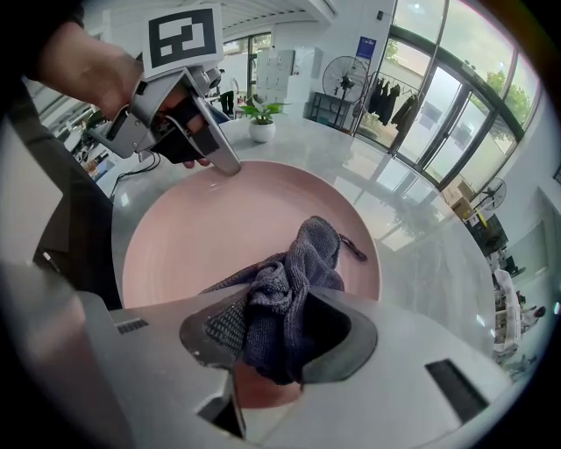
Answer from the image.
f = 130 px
Locate a plate and estimate the distance from the camera (mm). Answer 'skip' if you can't see it. Answer: 193,236, 130 mm
